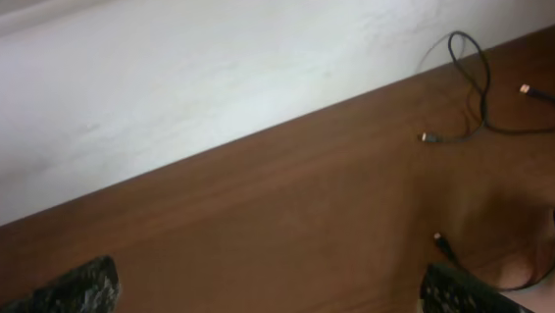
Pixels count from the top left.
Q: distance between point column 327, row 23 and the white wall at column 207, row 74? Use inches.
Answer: approx. 8.8 inches
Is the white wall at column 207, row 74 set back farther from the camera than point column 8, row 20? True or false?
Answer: true
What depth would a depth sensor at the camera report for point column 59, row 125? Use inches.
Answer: approx. 20.8 inches
